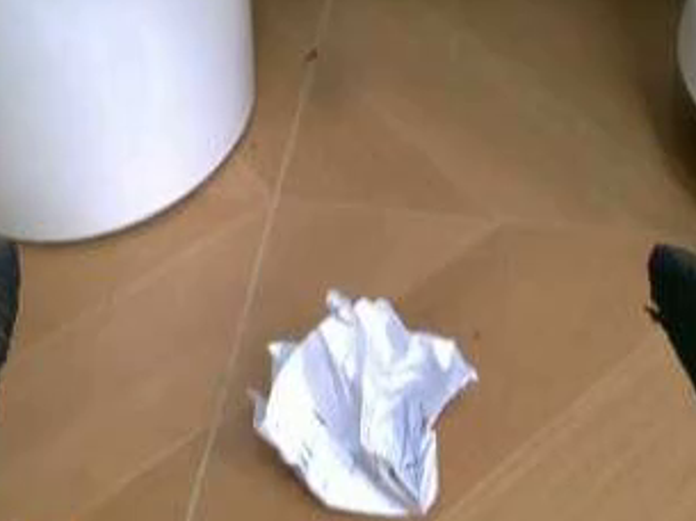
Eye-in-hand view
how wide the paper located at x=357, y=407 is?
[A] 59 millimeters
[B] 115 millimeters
B
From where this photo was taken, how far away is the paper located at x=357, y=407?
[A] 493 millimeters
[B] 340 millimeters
A
